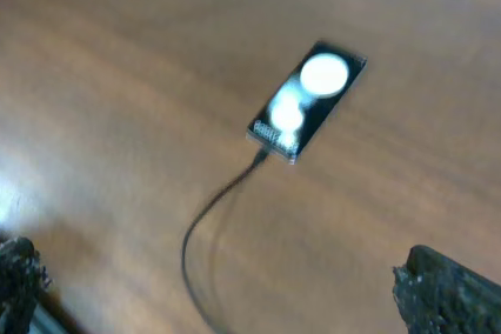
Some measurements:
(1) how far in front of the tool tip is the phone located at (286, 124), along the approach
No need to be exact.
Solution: 34 cm
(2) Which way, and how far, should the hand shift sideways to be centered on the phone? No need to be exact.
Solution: 7 cm to the right
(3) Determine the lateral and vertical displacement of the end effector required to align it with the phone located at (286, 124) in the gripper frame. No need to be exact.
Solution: 7 cm to the right / 12 cm down
